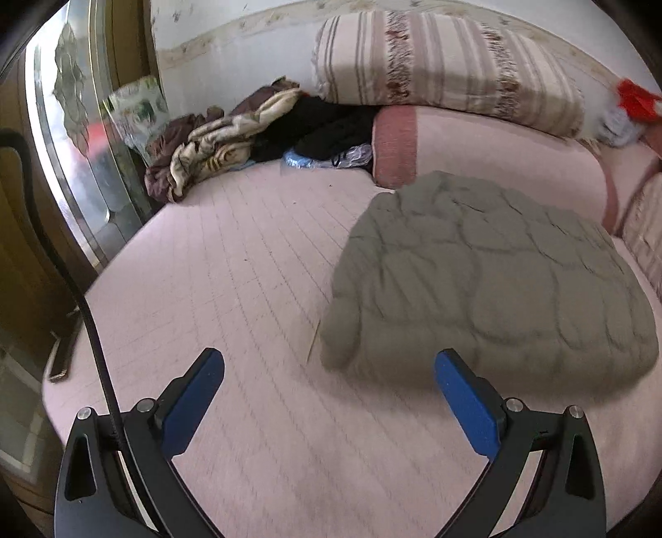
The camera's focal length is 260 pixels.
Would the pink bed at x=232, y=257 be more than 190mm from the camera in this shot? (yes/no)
yes

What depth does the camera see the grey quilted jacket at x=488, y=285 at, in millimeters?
184mm

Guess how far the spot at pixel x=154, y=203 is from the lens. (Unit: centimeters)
82.8cm

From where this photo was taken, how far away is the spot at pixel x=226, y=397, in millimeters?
221mm

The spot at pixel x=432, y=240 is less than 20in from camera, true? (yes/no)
yes

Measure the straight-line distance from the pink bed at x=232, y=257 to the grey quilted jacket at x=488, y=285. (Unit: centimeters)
35.6cm

